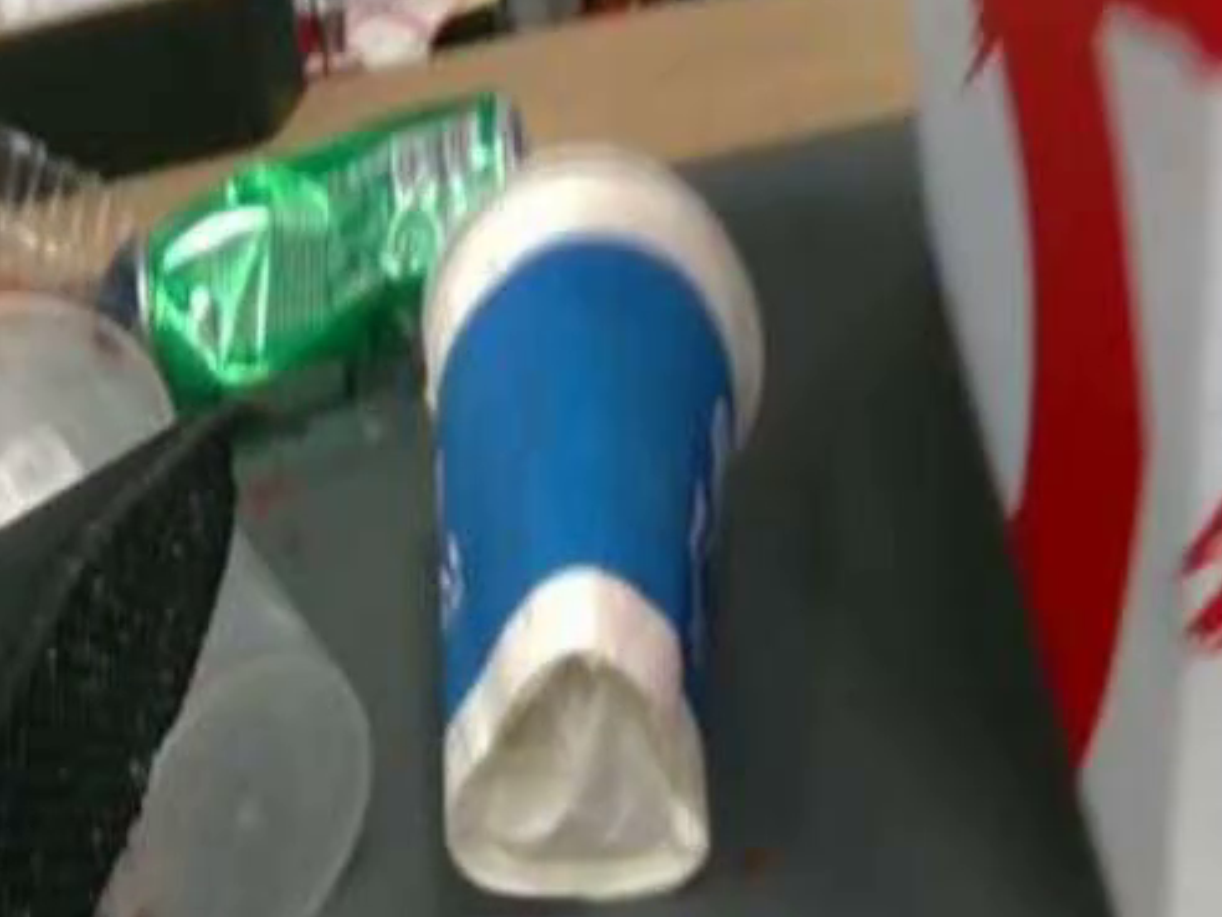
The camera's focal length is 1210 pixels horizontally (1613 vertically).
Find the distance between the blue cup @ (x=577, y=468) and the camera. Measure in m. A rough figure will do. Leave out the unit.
0.26
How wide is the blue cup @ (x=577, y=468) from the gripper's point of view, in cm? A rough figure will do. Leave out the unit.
6
